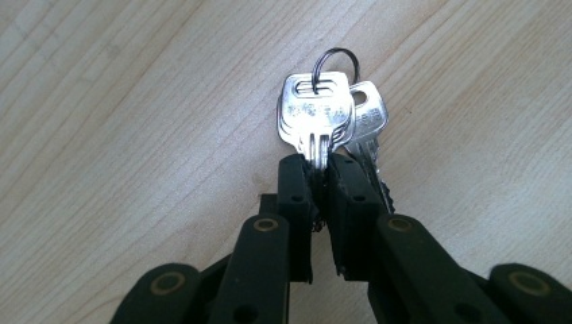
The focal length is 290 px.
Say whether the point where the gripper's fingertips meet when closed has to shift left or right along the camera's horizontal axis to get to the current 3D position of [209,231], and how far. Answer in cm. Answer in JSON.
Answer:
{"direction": "left", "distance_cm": 3.9}

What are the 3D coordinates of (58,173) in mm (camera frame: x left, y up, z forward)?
(90, -4, 115)

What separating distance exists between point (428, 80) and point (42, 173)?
15.5cm

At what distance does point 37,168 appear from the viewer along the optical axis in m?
0.115

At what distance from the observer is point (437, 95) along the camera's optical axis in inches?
4.35

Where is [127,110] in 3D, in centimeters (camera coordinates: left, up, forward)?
(6.2, 2.0, 11.4)

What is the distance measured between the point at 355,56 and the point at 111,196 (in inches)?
4.30

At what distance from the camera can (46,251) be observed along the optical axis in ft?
0.378

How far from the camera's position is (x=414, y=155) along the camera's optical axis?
0.364ft

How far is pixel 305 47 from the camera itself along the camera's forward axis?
0.112 meters

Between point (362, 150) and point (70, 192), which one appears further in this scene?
point (70, 192)

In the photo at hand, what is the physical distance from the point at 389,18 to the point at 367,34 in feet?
0.033

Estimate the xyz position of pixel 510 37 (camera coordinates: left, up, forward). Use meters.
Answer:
(-0.084, 0.047, 0.109)

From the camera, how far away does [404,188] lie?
11.1 cm

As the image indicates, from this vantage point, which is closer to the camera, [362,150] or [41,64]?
[362,150]

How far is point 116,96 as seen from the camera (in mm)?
114

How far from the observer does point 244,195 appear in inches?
4.45

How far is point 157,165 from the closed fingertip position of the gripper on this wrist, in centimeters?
6.0

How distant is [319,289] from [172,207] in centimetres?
6.5

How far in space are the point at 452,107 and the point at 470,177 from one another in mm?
27

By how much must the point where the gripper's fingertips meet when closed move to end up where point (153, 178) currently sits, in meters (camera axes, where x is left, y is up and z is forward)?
(0.061, 0.001, 0.000)

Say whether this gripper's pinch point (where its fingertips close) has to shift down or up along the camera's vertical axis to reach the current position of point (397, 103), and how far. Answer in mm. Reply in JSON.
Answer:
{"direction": "up", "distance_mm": 30}

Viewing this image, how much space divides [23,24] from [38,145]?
0.155 feet

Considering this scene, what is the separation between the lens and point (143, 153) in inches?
4.48
